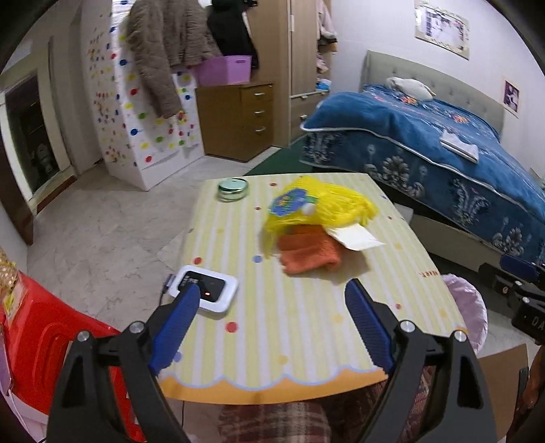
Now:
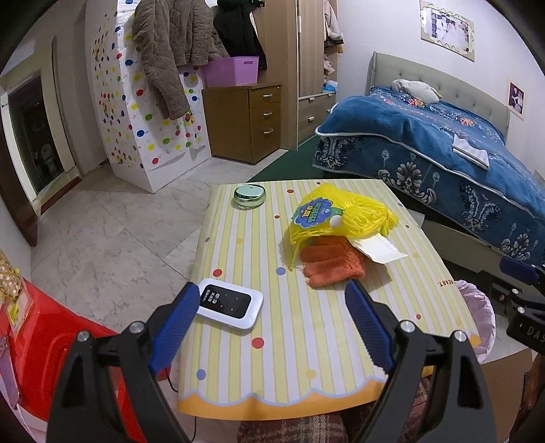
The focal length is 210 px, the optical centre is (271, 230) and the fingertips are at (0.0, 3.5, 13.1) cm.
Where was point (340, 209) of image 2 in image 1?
[314, 197]
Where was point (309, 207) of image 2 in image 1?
[285, 197]
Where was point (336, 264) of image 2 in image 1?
[311, 252]
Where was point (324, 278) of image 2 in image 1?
[299, 266]
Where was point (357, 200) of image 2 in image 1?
[333, 190]
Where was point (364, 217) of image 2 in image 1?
[338, 205]
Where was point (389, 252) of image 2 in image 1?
[367, 241]
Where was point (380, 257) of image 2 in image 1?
[356, 245]
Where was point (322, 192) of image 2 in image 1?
[300, 183]
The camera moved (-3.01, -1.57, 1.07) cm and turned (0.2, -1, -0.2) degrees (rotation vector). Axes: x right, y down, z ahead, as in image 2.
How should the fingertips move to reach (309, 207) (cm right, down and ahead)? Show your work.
In image 1: (285, 197)
Lens distortion: small
Corrected for the turn = (285, 197) rotated by (-0.2, 1, 0.2) degrees = (289, 198)
Parallax in x = 289 - 309 = -20 px
Pixels from centre = 289 - 271 = 18 px
Depth = (focal length * move right - pixels from centre * move ahead) / parallax = (210 * (-3.01) - 18 * 1.07) / (-20) = (-632.1 - 19.26) / (-20) = -651.36 / (-20) = 32.6 cm
Right of the camera = (x - centre x) * depth / focal length = (309 - 271) * 32.6 / 210 = 5.9 cm
Down from the camera = (y - centre y) * depth / focal length = (207 - 230) * 32.6 / 210 = -3.6 cm
Offset = (right, down, depth) - fingertips = (5.9, -3.6, 32.6) - (0.0, 3.5, 13.1) = (5.9, -7.1, 19.5) cm
Is that point where the fingertips would close? no
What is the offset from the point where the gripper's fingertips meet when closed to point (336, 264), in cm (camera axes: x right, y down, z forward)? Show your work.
In image 1: (311, 252)
Lens distortion: too large to triangulate
Depth ~ 29.4 cm
Right of the camera ~ 9.4 cm
Down from the camera ~ 5.0 cm
Offset = (right, down, depth) - fingertips = (9.4, 5.0, 29.4) - (0.0, 3.5, 13.1) = (9.4, 1.5, 16.3) cm
Is that point where the fingertips would close? no
